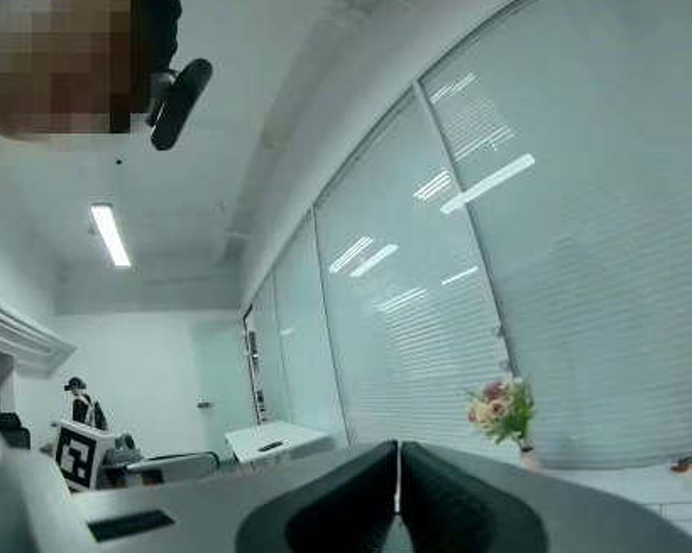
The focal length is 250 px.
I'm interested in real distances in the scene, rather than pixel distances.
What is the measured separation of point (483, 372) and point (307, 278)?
151.0cm

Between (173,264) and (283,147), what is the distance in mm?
2977

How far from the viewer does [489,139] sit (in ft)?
2.503

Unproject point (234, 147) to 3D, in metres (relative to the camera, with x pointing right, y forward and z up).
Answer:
(-1.222, 2.650, 1.382)

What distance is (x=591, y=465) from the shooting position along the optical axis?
0.358 meters

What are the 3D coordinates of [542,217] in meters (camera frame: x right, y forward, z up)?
(0.546, 0.594, 0.191)

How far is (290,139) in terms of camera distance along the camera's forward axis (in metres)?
2.719

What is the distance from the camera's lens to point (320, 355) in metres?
1.727

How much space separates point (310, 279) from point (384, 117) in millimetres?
1184

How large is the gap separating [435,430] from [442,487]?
99.1cm

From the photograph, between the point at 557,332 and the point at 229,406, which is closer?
the point at 557,332

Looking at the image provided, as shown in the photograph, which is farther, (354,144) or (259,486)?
(354,144)

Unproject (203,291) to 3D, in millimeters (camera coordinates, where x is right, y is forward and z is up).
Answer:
(-2519, 4407, -213)

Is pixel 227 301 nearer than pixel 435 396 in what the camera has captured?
No

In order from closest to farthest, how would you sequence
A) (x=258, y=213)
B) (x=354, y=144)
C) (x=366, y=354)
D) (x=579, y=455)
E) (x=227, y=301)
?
(x=579, y=455) < (x=366, y=354) < (x=354, y=144) < (x=258, y=213) < (x=227, y=301)

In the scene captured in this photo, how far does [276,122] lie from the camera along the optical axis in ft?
8.333

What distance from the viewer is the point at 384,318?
1.161 metres

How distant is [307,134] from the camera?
2.289 m

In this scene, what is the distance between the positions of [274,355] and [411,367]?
6.919 ft

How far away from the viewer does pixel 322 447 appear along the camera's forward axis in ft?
5.586

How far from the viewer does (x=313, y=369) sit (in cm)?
182.2

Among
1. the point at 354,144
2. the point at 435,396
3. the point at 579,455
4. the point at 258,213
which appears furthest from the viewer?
the point at 258,213

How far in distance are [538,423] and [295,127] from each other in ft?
10.253
